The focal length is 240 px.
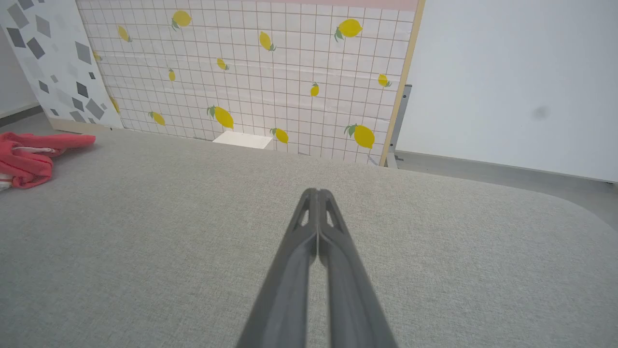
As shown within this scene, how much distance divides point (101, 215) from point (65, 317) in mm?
129

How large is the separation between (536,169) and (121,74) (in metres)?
1.83

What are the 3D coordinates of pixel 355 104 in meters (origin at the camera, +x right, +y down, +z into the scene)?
(0.164, -0.249, 0.852)

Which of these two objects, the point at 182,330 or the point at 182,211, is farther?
the point at 182,211

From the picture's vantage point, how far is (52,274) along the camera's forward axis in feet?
0.74

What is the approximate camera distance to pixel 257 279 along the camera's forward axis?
23.5 cm

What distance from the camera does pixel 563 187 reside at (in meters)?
1.02

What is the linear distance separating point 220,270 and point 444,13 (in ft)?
3.32

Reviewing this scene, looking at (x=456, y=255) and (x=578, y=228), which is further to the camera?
(x=578, y=228)

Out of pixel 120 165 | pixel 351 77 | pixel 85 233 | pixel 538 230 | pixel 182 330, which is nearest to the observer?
pixel 182 330

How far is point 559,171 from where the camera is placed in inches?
38.92

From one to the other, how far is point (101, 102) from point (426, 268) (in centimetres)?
147.3

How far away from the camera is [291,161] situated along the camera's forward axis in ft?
1.43

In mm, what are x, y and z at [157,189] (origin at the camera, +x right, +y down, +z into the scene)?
(-219, 22, 338)

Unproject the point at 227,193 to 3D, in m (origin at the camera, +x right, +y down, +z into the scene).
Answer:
(-0.118, 0.028, 0.338)

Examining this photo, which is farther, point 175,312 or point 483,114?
point 483,114

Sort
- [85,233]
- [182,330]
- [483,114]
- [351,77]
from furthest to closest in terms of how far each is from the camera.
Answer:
[483,114] > [351,77] > [85,233] > [182,330]

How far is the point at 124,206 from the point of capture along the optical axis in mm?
307

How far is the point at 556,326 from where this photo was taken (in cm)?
21.0

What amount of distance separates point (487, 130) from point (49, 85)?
204.8cm

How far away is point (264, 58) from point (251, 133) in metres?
0.31

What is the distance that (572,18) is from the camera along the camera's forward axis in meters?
0.72

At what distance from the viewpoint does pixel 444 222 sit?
1.045 feet
